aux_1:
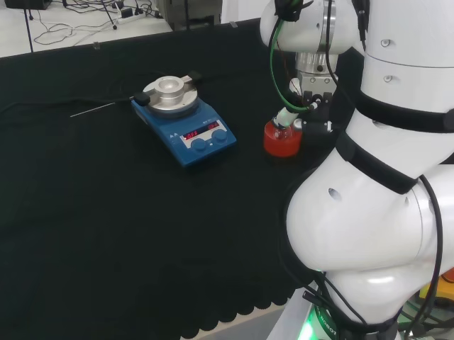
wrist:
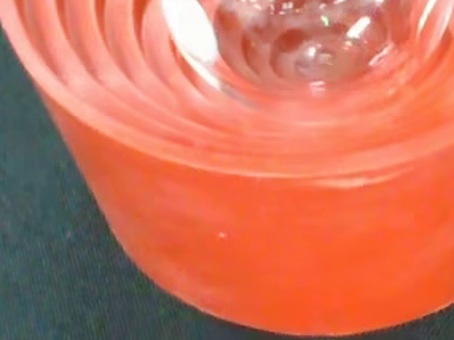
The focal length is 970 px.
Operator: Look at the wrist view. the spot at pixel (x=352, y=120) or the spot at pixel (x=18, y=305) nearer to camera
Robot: The spot at pixel (x=352, y=120)
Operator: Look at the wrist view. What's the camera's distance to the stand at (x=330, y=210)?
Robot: ~5.2 inches
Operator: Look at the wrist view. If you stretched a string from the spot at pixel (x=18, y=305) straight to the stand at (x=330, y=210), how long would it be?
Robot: ~2.8 inches
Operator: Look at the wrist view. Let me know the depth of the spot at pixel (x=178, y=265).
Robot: ~6.3 inches
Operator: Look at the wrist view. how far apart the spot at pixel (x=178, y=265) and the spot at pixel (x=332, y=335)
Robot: ~1.1 inches
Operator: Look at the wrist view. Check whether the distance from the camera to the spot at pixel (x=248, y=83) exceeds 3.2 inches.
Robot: Yes
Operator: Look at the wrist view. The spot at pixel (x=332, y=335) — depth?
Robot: ~6.4 inches
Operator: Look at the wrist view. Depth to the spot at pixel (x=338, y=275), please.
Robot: ~5.8 inches
